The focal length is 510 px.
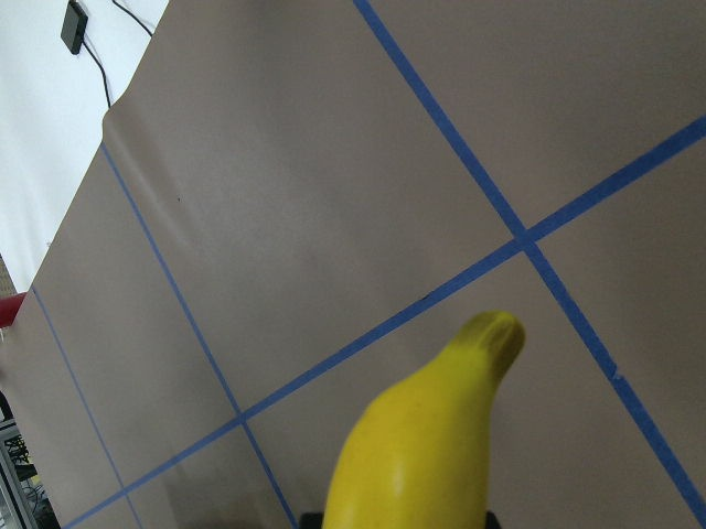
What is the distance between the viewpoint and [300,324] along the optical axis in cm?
49.9

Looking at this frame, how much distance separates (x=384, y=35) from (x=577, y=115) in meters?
0.156

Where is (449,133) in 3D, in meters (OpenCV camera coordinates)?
(0.069, -0.093, 0.365)

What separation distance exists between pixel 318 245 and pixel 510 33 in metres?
0.232

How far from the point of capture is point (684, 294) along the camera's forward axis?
29.4 centimetres

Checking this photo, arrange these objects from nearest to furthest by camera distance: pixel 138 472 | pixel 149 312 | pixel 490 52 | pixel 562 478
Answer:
pixel 490 52, pixel 562 478, pixel 149 312, pixel 138 472

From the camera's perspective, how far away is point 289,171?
0.468m

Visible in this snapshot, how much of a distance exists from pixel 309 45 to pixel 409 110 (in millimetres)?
113

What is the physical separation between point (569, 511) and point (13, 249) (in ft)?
4.303

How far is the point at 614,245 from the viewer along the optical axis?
1.023 ft

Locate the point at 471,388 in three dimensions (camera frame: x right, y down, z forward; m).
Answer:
(0.033, 0.035, 0.141)

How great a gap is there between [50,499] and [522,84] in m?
1.249

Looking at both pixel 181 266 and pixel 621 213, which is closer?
pixel 621 213

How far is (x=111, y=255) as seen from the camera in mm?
705

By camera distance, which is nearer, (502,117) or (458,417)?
(458,417)

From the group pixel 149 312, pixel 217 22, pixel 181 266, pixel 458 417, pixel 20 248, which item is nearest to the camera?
pixel 458 417

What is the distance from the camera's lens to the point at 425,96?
0.371 metres

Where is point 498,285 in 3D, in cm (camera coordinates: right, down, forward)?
(10.4, 1.7, 36.4)

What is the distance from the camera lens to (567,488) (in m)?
0.361

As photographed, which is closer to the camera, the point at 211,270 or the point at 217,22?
the point at 217,22

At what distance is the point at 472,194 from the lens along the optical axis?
363 millimetres

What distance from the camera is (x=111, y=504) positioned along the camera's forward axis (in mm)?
881

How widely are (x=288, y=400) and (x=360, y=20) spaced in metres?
0.368
